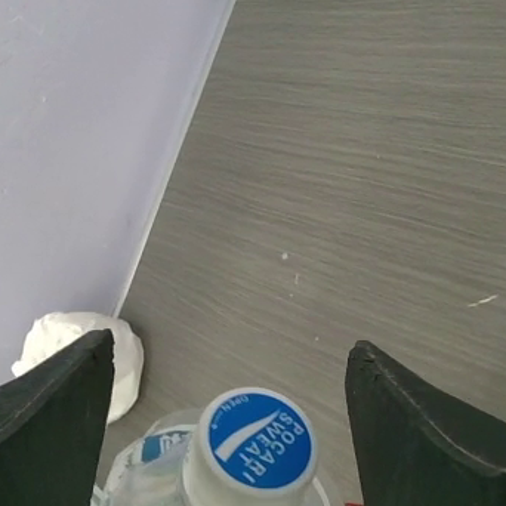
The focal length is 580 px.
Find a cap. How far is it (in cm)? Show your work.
Position in the image: (250, 465)
Endpoints: (193, 437), (305, 487)
Size in pixels = √((305 - 193)² + (487 - 437)²) = 123 px
Real size ≈ 2.7 cm
Depth = focal length · real size / size in pixels = 580 · 2.7 / 123 = 12.7 cm
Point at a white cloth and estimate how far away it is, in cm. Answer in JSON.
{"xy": [52, 332], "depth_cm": 66.7}
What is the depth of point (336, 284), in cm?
56.6
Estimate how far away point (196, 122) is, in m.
0.738
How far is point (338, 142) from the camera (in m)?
0.596
